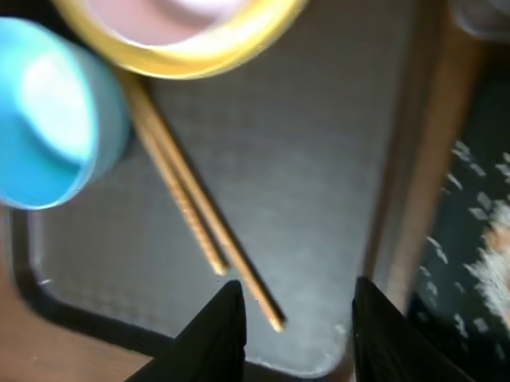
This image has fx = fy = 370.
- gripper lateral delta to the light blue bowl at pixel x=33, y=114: left 8 in
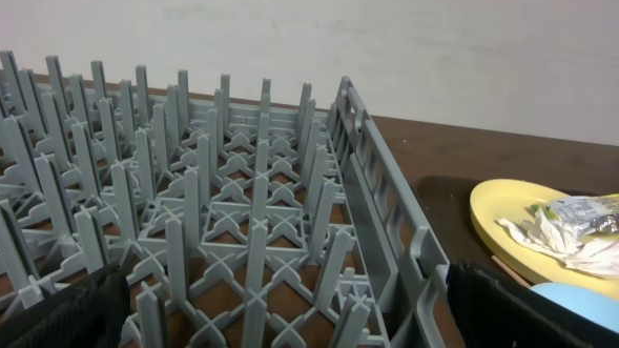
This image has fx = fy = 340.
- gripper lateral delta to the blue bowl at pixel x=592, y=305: right 9 in
